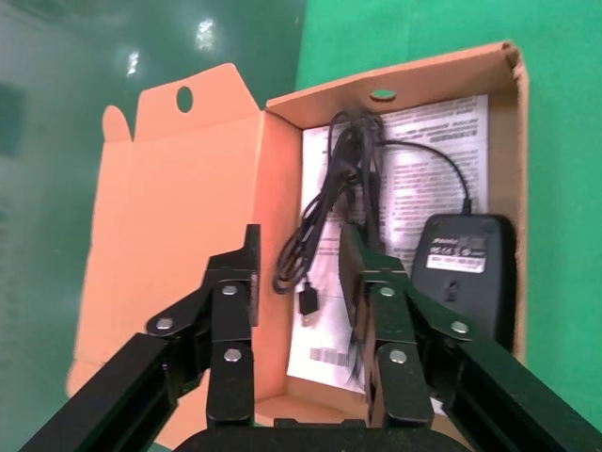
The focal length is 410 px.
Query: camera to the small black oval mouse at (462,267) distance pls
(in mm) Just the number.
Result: 223
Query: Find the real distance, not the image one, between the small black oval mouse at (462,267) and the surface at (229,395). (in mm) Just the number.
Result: 172
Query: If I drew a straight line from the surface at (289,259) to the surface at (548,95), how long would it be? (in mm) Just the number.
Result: 198
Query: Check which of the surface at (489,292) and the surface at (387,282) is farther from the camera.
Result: surface at (489,292)
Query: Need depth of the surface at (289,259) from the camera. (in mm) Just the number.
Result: 318
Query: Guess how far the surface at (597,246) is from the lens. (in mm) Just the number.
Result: 225
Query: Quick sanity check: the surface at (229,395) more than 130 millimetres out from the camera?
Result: no
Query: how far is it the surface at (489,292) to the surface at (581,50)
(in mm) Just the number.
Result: 150
